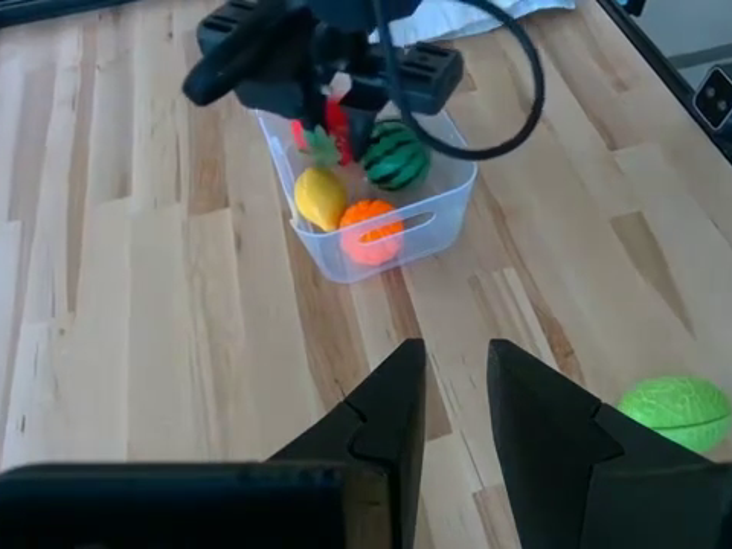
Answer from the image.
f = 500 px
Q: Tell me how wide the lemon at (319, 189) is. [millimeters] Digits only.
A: 43
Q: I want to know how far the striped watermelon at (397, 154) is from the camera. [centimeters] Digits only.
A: 40.6
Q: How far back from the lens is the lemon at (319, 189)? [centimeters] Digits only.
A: 39.1
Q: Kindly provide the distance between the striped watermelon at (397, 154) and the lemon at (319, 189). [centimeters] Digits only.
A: 7.0
